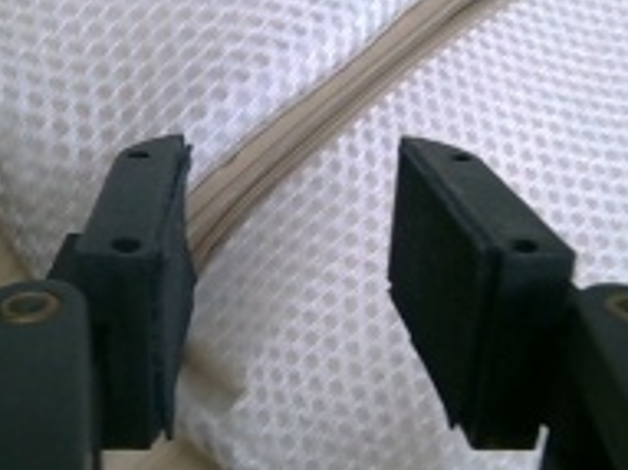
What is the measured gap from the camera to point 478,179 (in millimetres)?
92

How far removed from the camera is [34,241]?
4.17 inches

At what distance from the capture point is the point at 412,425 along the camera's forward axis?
120 mm

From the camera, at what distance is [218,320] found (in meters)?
0.118

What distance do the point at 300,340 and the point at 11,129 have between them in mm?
59

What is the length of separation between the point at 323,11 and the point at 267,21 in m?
0.010

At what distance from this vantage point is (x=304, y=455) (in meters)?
0.116

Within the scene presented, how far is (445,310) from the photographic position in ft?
0.290

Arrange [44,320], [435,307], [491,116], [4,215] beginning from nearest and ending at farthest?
[44,320]
[435,307]
[4,215]
[491,116]

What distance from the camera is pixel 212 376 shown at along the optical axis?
0.115 m

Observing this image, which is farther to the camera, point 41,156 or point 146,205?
point 41,156

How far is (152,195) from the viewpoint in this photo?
0.086 meters

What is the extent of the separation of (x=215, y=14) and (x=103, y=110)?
26mm

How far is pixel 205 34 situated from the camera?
0.392 feet

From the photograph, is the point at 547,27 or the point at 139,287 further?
the point at 547,27

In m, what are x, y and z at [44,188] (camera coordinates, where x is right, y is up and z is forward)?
(-0.042, 0.007, 0.106)

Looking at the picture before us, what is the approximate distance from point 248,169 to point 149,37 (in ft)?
0.092

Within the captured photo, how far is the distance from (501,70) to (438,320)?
0.082 m

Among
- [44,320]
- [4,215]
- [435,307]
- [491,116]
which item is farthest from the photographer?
[491,116]

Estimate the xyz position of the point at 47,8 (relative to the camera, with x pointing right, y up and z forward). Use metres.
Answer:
(-0.047, 0.040, 0.119)

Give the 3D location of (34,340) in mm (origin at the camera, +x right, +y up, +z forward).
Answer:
(-26, -10, 65)

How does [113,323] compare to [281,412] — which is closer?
[113,323]

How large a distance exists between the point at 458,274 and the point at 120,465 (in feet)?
0.245
